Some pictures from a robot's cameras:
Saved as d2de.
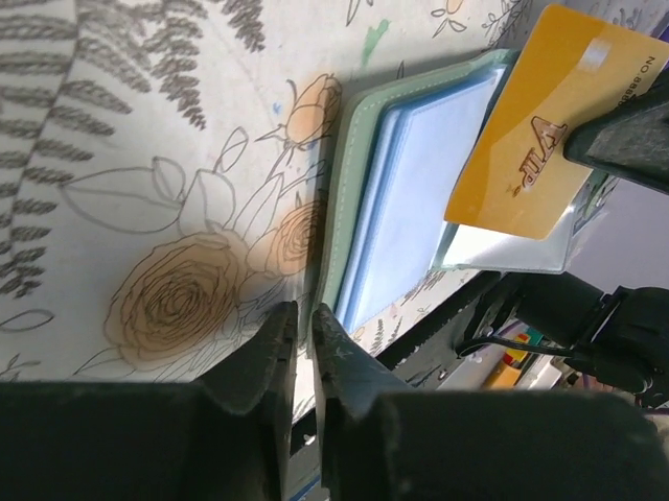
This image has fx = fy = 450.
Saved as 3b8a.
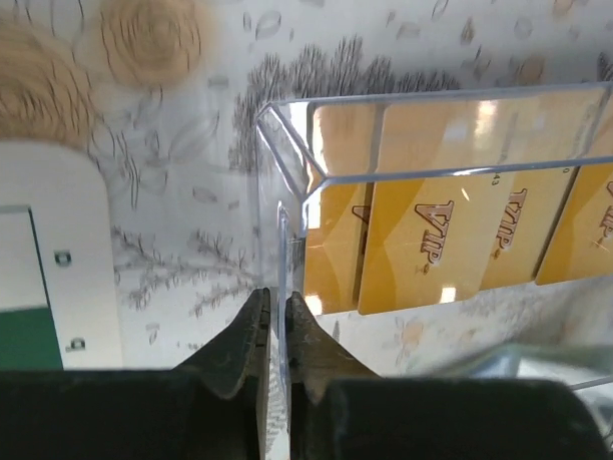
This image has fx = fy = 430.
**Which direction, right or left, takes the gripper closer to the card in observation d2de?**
Right.

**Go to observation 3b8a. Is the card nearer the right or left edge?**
Right.

